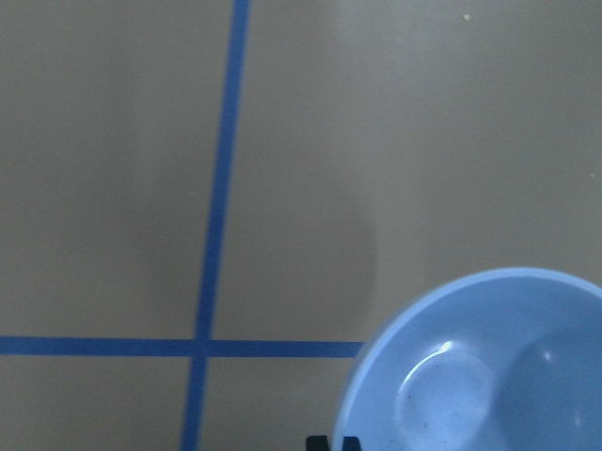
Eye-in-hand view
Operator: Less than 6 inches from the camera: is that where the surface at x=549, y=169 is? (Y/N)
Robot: N.
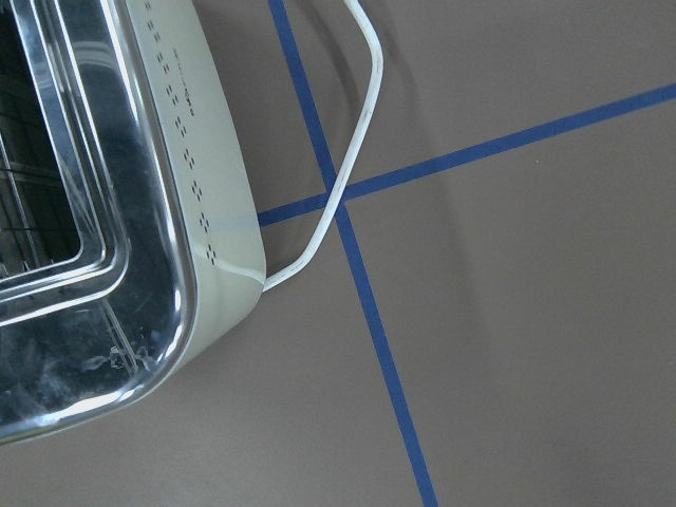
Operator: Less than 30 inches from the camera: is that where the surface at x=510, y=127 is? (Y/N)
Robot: Y.
